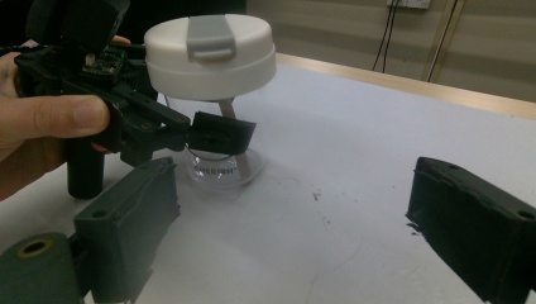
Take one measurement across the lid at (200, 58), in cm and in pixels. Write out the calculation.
Physical size ~ 7.5 cm
Edge pixels: (147, 64), (275, 51)
Size in pixels = sqrt((275 - 147)**2 + (64 - 51)**2) = 129 px
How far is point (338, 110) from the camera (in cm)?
31.3
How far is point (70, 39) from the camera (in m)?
0.140
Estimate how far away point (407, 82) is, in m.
0.420
